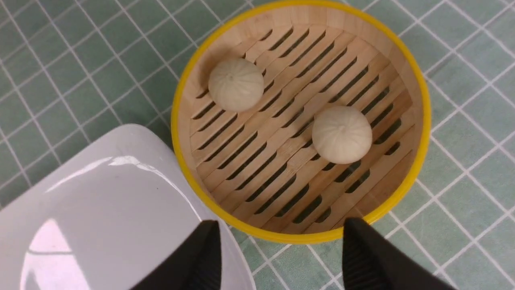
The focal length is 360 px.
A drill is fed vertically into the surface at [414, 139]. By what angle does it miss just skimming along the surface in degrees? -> 31
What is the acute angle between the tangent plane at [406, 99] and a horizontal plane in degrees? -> 52
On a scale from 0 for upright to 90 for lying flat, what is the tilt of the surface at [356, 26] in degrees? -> 11
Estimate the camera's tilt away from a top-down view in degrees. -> 21
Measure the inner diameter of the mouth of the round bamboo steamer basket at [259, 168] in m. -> 0.220
